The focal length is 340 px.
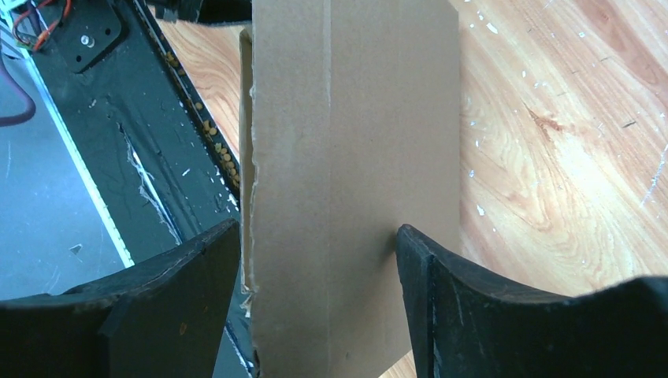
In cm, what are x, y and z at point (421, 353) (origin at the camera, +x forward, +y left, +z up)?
(10.7, -2.9, -5.3)

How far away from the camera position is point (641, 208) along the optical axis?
208mm

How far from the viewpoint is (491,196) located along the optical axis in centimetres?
23.0

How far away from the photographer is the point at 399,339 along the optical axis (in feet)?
0.506

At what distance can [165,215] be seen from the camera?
0.295m

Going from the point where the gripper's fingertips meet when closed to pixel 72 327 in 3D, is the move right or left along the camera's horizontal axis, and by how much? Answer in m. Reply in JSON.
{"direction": "left", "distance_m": 0.036}

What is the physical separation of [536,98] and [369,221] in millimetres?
166

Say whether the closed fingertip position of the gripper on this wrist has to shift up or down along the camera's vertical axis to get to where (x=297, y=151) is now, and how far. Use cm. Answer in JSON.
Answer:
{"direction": "up", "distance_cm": 3.0}

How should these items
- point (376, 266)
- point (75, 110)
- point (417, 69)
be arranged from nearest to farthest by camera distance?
1. point (376, 266)
2. point (417, 69)
3. point (75, 110)

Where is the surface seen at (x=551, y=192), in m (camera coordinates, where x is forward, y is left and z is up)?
(0.221, -0.146, -0.004)

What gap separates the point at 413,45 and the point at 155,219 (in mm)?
255

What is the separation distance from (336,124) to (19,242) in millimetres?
390

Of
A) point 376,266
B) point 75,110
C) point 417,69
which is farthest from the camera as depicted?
point 75,110

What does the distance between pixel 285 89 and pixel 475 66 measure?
174 mm

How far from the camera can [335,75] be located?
0.120 meters

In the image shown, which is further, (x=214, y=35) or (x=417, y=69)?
(x=214, y=35)

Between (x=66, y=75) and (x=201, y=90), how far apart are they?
0.150 metres

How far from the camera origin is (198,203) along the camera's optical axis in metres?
0.290

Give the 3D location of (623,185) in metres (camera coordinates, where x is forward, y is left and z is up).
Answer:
(0.211, -0.185, 0.001)

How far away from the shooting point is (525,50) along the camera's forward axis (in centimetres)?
22.4

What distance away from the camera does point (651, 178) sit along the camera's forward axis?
0.679ft

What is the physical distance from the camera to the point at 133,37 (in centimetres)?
30.5

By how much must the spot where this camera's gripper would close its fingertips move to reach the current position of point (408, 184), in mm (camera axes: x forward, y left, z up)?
(12, -43, 19)

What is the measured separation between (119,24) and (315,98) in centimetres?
28.9

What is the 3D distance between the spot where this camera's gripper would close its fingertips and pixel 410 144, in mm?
60

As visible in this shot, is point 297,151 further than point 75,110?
No

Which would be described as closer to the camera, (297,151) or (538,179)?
(297,151)
